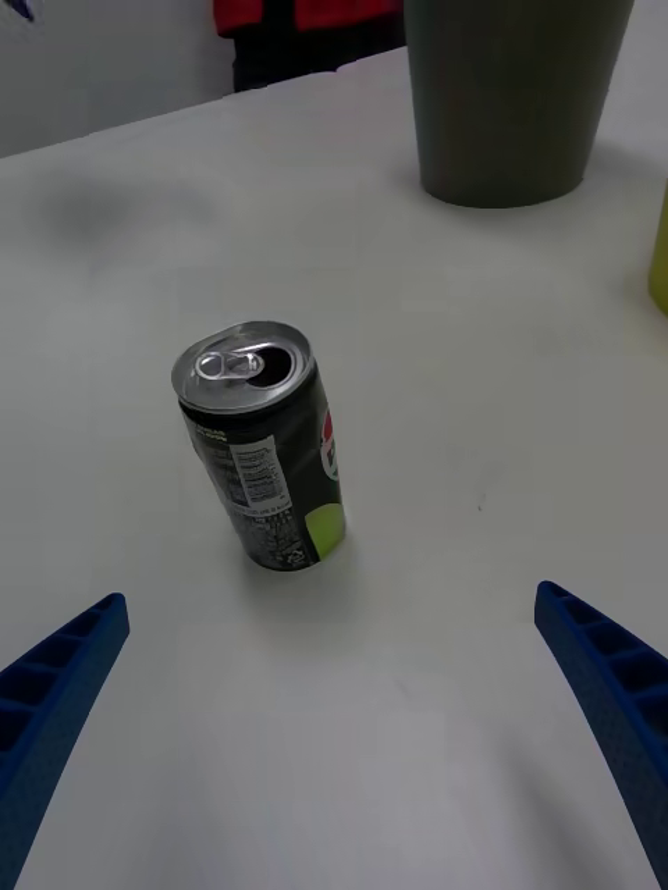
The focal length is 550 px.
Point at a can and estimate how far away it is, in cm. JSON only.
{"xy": [260, 415], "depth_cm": 18.3}
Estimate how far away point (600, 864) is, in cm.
16.6
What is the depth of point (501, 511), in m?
0.261
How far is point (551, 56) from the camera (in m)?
0.401
